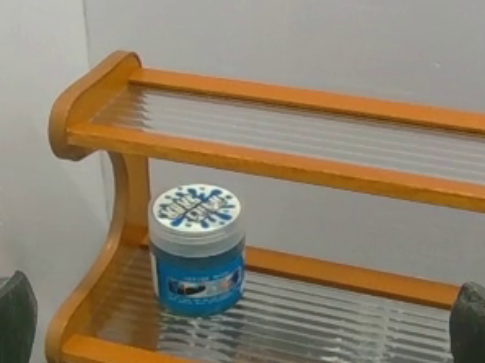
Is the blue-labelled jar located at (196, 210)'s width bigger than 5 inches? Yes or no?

no

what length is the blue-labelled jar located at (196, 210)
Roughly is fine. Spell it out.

three inches

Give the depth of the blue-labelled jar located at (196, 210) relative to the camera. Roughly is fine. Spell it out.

eighteen inches

